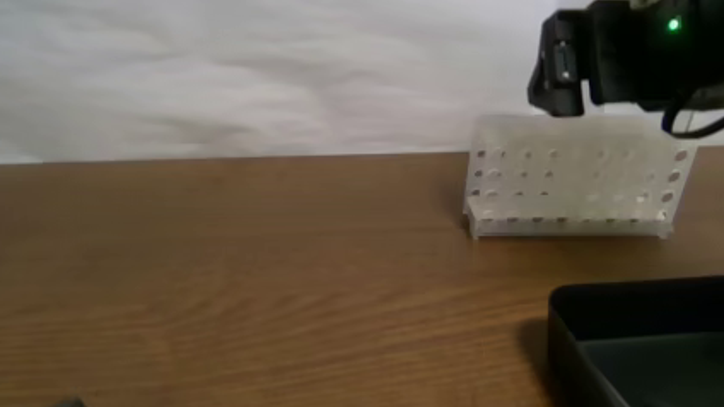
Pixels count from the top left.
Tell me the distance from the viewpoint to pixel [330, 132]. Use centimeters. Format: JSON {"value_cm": 63.1}
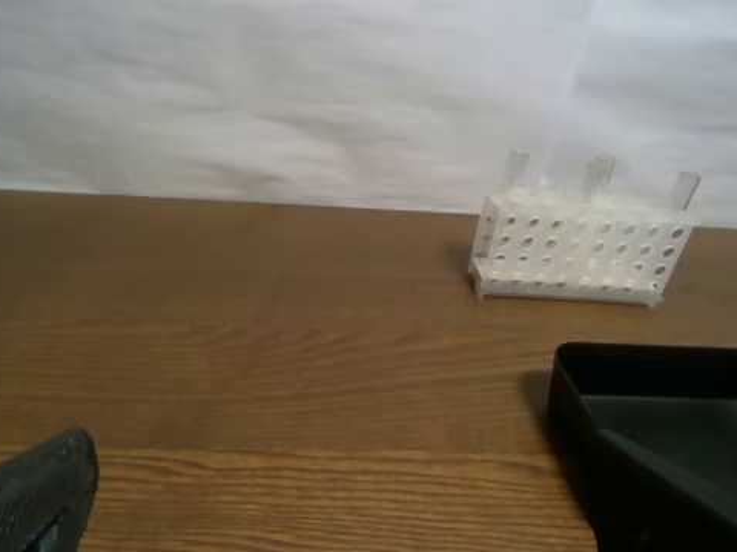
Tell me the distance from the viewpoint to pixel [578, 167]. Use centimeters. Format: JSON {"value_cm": 63.7}
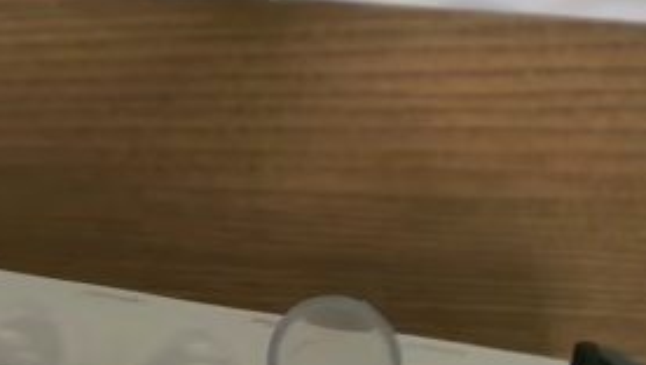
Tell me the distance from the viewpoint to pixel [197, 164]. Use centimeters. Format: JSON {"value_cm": 25.9}
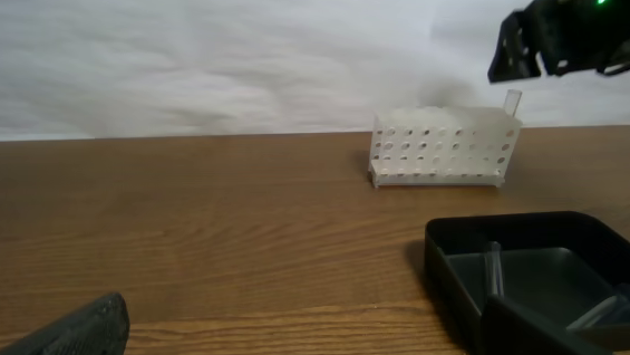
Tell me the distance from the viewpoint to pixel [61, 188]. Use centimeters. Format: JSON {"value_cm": 45.7}
